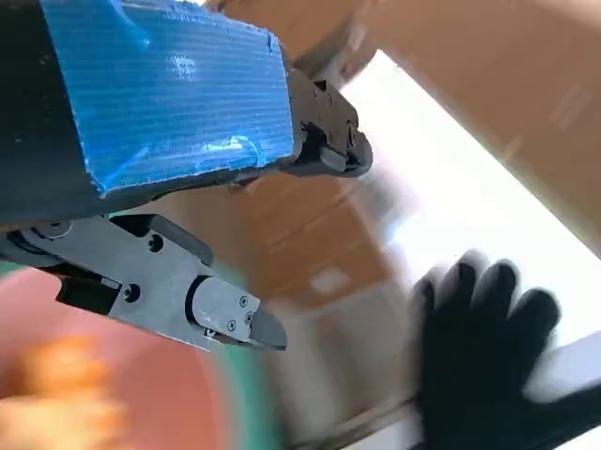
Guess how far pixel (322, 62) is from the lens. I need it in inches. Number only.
123.2
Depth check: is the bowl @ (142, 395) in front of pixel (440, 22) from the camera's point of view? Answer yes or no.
Yes.
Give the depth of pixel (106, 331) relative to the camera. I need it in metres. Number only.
0.298
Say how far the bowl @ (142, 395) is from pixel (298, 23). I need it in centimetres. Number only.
331.2
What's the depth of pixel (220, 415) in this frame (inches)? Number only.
12.0
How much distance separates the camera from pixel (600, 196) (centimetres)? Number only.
157.1
